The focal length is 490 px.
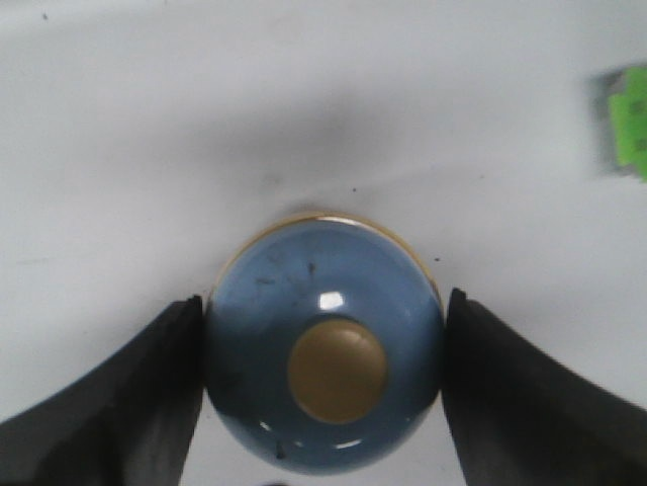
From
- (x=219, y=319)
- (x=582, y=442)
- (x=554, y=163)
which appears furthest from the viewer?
(x=554, y=163)

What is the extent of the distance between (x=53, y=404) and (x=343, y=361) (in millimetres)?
49

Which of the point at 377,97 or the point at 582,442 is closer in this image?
the point at 582,442

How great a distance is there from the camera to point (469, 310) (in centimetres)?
10.5

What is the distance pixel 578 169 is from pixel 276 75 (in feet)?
0.376

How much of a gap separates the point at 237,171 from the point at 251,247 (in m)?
0.066

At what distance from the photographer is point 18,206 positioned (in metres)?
0.161

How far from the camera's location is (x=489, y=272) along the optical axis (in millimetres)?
181

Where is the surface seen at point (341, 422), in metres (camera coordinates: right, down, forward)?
(0.003, 0.039, 0.097)

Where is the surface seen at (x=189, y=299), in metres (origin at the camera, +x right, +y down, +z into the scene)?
(-0.031, 0.018, 0.114)

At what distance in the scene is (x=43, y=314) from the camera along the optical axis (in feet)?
0.534

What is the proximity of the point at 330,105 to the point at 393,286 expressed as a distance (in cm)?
8.8

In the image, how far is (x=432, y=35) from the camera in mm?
175

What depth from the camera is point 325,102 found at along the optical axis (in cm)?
17.2

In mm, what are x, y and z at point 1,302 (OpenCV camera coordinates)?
(-104, 26, 161)

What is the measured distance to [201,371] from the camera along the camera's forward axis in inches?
4.37

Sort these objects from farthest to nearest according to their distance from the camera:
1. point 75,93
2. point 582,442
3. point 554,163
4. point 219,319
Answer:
1. point 554,163
2. point 75,93
3. point 219,319
4. point 582,442

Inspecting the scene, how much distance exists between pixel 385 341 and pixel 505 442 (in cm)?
2.7

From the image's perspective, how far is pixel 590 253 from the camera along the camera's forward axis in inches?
7.28

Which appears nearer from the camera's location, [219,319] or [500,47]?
[219,319]

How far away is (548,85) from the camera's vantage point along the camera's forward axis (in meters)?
0.181

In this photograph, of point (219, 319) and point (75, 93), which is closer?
point (219, 319)
